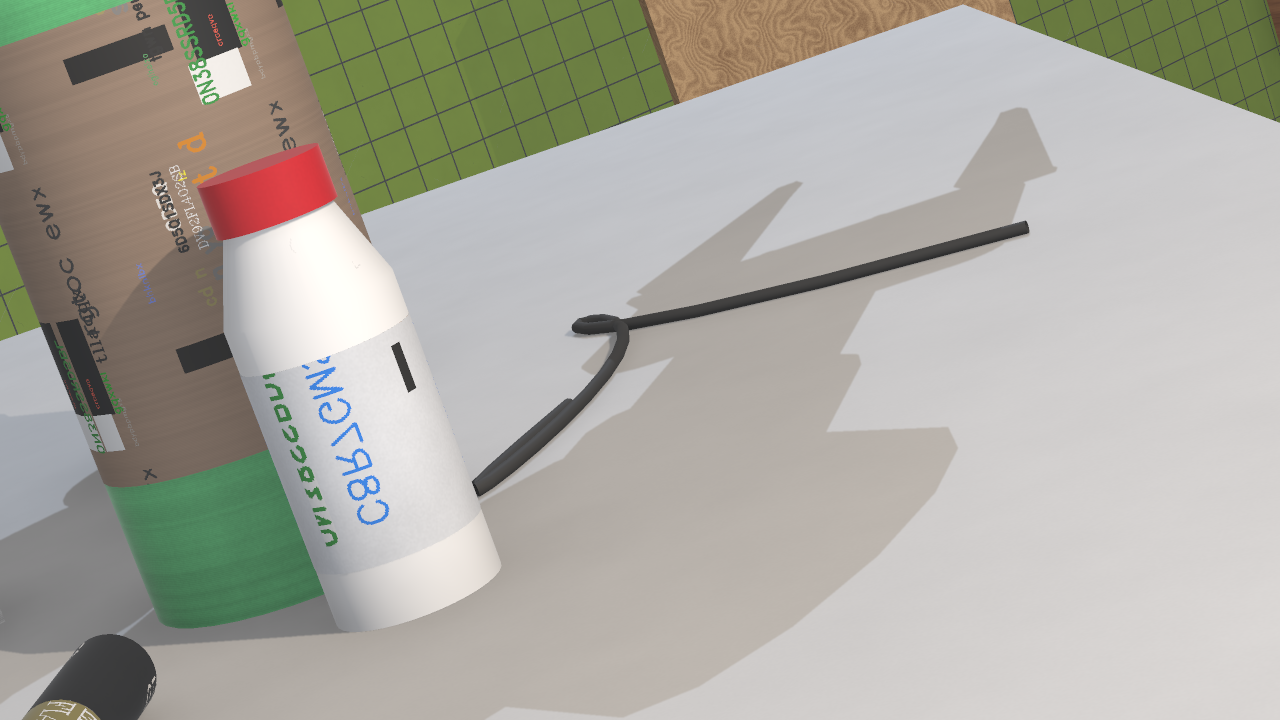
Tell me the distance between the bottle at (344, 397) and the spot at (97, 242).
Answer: 8.7 cm
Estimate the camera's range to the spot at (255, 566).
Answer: 66.7 cm
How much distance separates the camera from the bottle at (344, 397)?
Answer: 60.7 cm
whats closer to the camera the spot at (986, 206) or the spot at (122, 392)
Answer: The spot at (122, 392)
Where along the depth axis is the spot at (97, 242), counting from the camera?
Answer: 65.1 cm
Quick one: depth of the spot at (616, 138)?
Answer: 136.3 cm
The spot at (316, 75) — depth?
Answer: 354.3 cm
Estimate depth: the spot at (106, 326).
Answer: 65.8 cm
